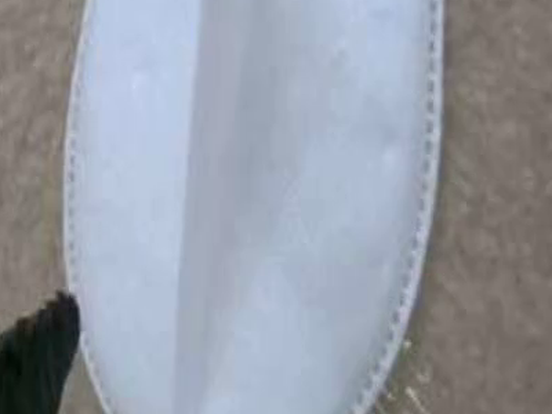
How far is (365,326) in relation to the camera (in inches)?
6.21

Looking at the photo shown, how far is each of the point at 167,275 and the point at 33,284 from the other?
5.1 centimetres

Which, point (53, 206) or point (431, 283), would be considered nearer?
point (431, 283)

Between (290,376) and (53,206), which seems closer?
(290,376)

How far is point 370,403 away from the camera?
0.16m

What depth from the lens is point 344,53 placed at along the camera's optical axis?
160mm

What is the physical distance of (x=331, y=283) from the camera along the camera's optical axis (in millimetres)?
160

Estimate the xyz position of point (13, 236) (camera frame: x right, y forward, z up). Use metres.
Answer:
(-0.077, 0.201, -0.007)

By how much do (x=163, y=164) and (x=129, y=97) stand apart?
16 mm

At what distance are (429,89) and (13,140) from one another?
0.12m

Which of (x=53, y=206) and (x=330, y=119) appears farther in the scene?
(x=53, y=206)

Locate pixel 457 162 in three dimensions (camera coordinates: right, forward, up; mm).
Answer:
(43, 160, 8)

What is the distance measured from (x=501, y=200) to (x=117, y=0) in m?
0.10

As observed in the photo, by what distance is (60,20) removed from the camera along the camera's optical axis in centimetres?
20.0

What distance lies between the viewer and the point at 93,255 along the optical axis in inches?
7.13

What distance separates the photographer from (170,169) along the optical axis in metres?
0.17

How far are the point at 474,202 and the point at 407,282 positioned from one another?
0.02m

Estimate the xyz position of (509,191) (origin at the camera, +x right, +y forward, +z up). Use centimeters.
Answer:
(5.5, 15.6, 0.3)

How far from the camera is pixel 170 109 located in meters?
0.17

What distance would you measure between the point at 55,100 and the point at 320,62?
82 millimetres

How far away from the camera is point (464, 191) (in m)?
0.16
